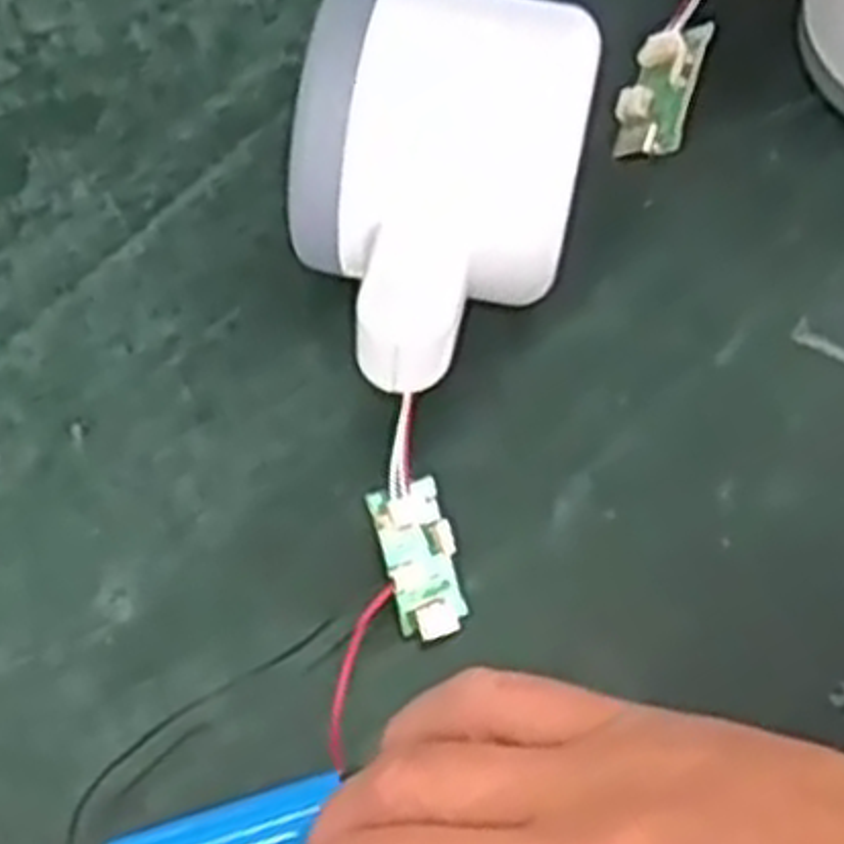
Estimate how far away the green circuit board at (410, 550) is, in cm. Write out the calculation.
Endpoints: (407, 485), (451, 637)
Actual size ~ 3.3 cm
Apparent size = sqrt((451 - 407)**2 + (637 - 485)**2) = 158 px
Focal length ~ 1400 px
Distance from the camera = focal length * actual size / apparent size = 1400 * 3.3 / 158 = 29.2 cm
